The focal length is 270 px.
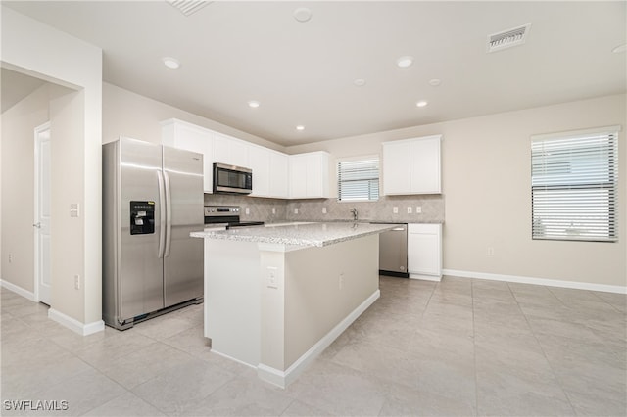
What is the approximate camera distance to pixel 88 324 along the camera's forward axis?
7.97 ft

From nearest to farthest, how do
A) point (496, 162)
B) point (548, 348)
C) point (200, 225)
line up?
point (548, 348), point (200, 225), point (496, 162)

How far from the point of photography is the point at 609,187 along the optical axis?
3648 millimetres

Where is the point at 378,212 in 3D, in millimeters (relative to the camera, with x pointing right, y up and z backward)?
(1232, -83, -5195)

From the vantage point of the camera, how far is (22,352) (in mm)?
2082

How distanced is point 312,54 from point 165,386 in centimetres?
284

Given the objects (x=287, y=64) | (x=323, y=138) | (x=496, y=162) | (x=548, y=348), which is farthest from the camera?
(x=323, y=138)

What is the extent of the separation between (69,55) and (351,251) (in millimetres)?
2995

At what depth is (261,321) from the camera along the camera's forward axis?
1.78m

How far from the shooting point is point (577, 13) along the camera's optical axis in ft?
6.73

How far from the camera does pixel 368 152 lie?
530 cm

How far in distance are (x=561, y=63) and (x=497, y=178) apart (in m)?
1.81

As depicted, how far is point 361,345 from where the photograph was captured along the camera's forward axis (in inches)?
87.0

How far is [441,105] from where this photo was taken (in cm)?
386

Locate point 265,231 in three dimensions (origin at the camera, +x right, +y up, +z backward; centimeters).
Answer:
(-39, -19, -221)

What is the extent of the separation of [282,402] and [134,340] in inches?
60.2

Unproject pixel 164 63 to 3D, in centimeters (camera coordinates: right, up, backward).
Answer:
(-150, 146, -275)

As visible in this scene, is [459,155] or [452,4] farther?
[459,155]

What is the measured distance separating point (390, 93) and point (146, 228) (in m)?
3.19

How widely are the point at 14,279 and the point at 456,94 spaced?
248 inches

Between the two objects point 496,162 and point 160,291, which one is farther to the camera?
point 496,162

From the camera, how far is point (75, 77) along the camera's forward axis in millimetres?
2377

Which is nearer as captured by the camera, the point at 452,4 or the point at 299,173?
the point at 452,4
